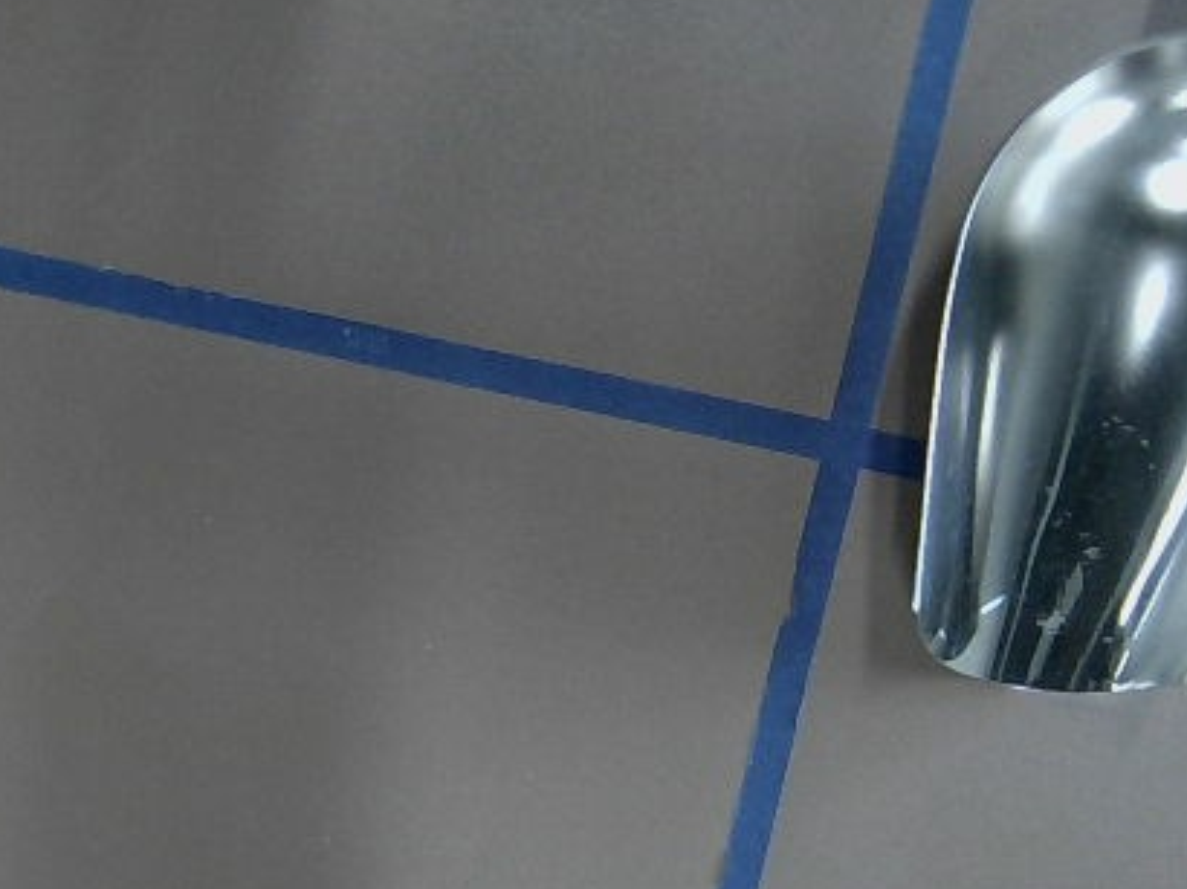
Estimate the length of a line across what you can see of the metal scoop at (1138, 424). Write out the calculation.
Real span ≈ 14.3 cm
Opposite edges: (1114, 689), (1175, 35)
Span in pixels = √((1175 - 1114)² + (689 - 35)²) = 657 px
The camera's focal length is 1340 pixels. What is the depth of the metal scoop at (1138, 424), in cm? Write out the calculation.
Depth = focal length × real span / span in pixels = 1340 × 14.3 / 657 = 29.2 cm
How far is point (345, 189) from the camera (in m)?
0.331
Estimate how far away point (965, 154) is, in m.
0.324
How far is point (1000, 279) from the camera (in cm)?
30.0
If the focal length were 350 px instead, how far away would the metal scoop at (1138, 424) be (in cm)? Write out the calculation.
Depth = focal length × real span / span in pixels = 350 × 14.3 / 657 = 7.6 cm
